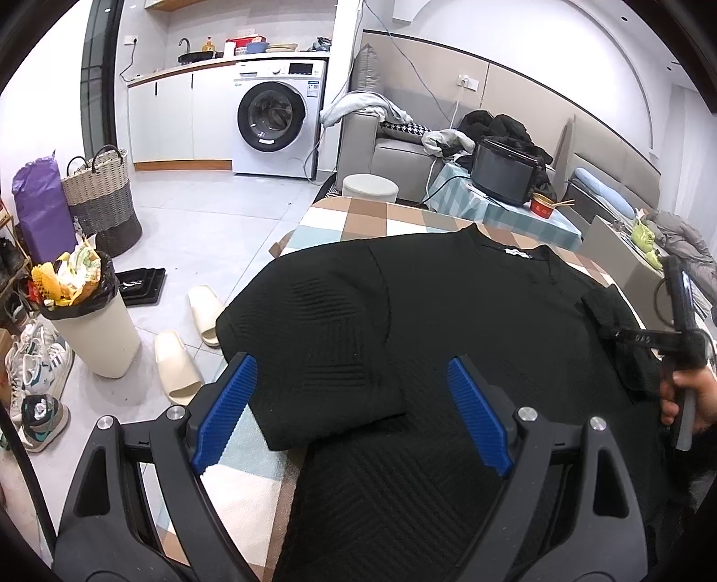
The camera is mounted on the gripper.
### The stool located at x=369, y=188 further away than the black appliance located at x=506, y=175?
Yes.

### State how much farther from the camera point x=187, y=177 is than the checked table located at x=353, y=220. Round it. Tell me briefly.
Around 129 centimeters, I think.

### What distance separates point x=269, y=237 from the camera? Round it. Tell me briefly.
It's 121 centimeters away.

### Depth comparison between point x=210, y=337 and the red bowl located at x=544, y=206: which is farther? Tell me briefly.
The red bowl located at x=544, y=206, it's more distant.

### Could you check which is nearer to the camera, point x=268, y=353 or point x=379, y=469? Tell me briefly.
Point x=379, y=469 is closer.

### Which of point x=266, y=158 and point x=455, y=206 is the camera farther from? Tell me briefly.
Point x=266, y=158, I'd say.

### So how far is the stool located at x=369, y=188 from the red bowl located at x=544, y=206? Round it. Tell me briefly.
Roughly 82 centimeters.

